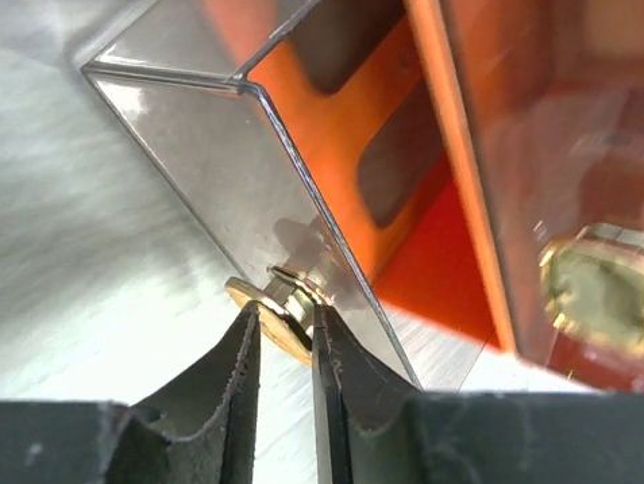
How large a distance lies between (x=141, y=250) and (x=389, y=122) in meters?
0.117

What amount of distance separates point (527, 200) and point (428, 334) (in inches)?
8.01

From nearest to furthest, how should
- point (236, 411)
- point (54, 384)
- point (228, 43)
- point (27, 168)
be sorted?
point (236, 411), point (228, 43), point (27, 168), point (54, 384)

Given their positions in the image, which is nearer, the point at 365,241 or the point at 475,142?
the point at 475,142

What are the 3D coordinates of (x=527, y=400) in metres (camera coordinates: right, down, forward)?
(0.013, 0.010, 0.035)

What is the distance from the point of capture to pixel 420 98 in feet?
0.764

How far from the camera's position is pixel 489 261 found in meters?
0.164

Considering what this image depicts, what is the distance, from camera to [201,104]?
10.9 cm

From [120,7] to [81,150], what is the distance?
3.8 cm

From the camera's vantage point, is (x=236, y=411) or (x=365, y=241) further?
(x=365, y=241)

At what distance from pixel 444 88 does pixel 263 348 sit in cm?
13.1

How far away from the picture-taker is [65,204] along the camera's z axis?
137mm

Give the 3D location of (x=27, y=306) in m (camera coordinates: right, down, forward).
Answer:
(-0.078, 0.017, 0.137)

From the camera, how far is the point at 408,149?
240mm

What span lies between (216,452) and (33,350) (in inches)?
4.31

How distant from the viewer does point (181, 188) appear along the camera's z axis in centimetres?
15.5

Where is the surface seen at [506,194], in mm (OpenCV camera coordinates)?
(47, -12, 138)

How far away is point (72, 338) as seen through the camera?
148 millimetres

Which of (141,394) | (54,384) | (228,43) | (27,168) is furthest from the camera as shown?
(141,394)

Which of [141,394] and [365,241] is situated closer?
[141,394]

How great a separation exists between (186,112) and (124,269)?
0.062 meters

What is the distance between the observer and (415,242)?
0.260 meters

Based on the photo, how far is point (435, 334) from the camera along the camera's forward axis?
1.093ft
